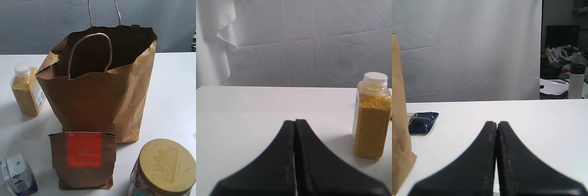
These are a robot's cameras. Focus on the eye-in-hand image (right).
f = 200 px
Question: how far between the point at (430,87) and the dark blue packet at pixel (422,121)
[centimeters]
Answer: Estimated: 57 cm.

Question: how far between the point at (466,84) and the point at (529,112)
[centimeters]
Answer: Estimated: 51 cm.

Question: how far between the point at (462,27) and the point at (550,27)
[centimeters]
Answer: Estimated: 306 cm.

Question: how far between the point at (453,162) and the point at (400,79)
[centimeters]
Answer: Estimated: 33 cm.

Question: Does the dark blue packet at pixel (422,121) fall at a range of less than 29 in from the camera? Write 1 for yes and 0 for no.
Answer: 1

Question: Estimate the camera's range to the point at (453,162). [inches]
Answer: The point at (453,162) sits about 3 in away.

